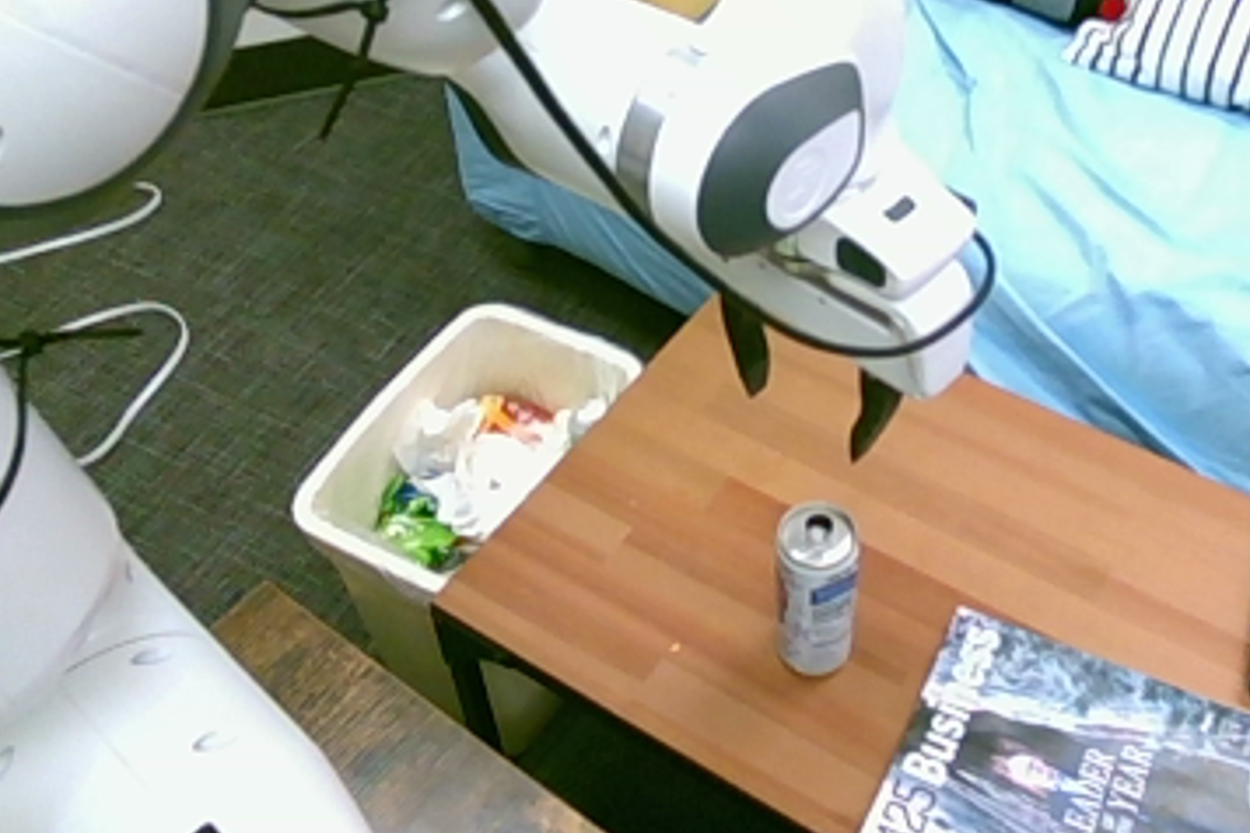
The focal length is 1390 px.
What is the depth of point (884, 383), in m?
0.798
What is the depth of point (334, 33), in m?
0.418
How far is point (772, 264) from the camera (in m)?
0.795
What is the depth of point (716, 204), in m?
0.606
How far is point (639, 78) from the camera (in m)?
0.616
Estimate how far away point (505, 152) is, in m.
0.675
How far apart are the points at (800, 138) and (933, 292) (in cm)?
15.3
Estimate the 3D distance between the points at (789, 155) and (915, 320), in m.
0.149
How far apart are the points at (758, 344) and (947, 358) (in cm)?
16.0
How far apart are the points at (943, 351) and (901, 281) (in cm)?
6.2
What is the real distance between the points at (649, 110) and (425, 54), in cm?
19.0
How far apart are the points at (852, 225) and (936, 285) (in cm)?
5.6
